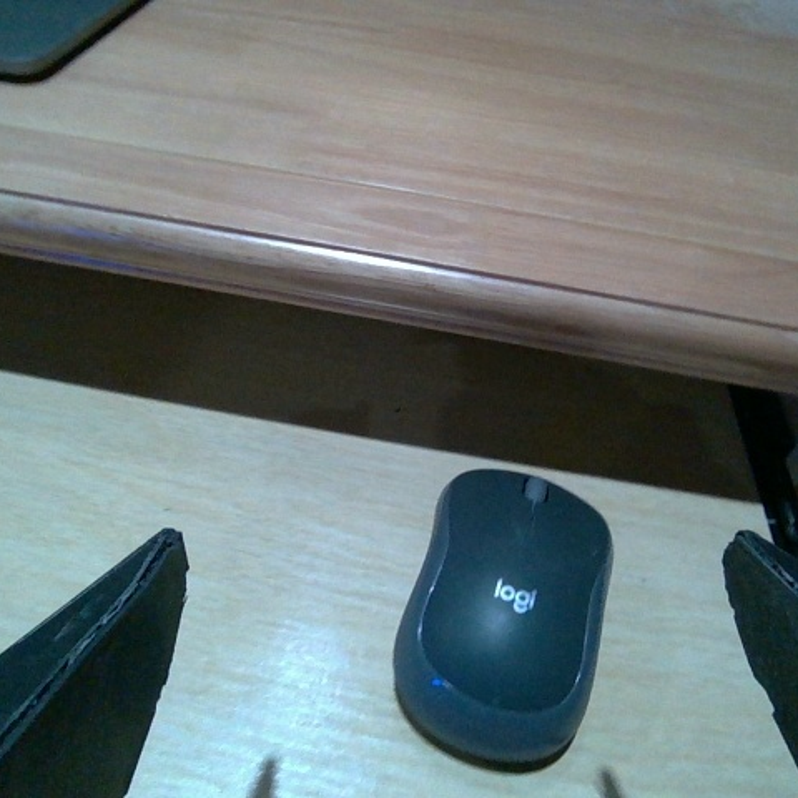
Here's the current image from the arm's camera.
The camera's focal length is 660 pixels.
**Question:** The mouse closer than 20 cm to the fingertips?
**Answer:** Yes

